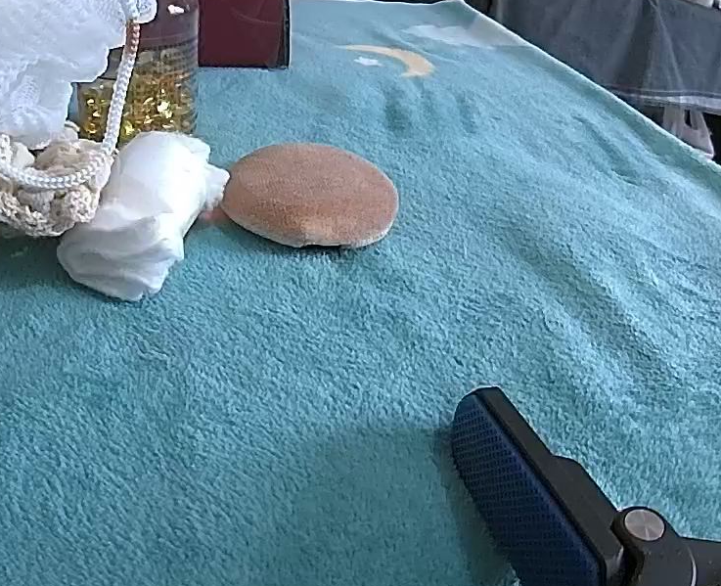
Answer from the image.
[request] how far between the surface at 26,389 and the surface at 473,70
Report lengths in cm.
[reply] 31.2 cm
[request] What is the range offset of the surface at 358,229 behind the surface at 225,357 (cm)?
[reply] 3.9 cm
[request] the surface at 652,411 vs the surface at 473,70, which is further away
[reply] The surface at 473,70
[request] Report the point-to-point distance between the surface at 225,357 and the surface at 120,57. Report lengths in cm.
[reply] 8.0 cm
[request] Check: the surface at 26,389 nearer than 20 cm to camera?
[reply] Yes
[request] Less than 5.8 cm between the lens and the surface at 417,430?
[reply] No
